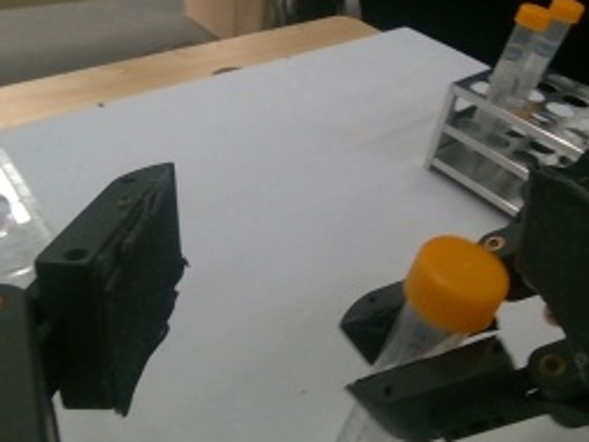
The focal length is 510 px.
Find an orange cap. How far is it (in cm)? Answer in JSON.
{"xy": [457, 282], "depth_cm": 10.8}
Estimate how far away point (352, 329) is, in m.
0.143
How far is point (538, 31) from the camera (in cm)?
32.9
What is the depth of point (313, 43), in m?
0.610
